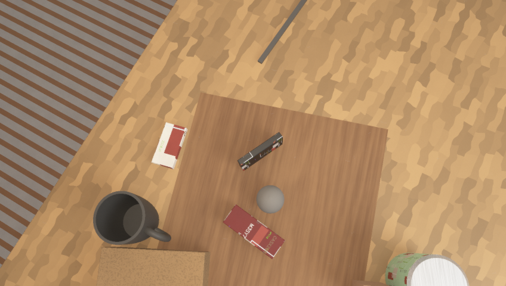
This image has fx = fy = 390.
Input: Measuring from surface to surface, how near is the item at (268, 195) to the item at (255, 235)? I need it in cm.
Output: 1.6
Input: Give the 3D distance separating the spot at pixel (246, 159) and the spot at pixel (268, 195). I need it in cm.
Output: 6.3
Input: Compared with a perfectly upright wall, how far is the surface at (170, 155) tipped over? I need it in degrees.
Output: 90
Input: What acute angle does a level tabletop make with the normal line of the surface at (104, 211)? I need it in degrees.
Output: 1
